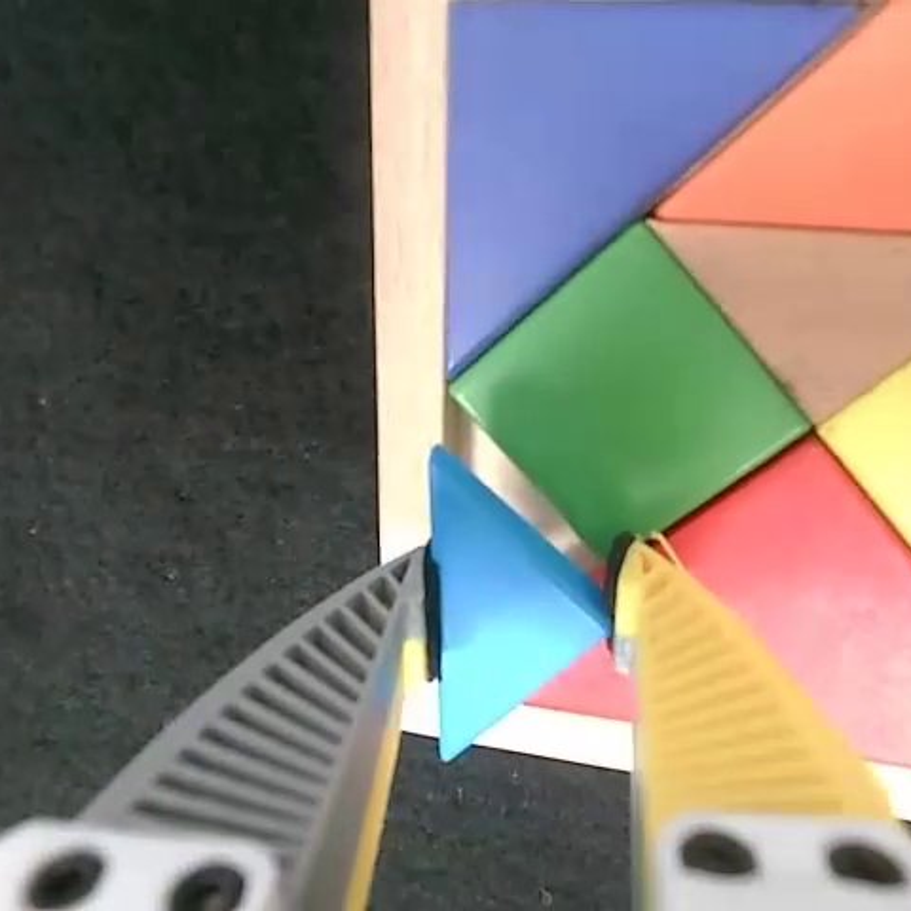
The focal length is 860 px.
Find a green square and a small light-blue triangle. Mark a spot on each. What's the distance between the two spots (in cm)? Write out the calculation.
Green square: at (634, 390), depth ≈ 11.8 cm
Small light-blue triangle: at (500, 608), depth ≈ 11.5 cm
Difference across the image ≈ 3.5 cm
Depth difference = 11.8 - 11.5 = 0.3 cm
Distance = √(difference across the image² + depth difference²) = √(3.5² + 0.3²) = 3.5 cm
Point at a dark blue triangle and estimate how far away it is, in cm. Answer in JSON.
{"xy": [604, 135], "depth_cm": 10.9}
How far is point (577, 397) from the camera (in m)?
0.120
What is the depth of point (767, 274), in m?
0.111
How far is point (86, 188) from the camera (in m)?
0.129
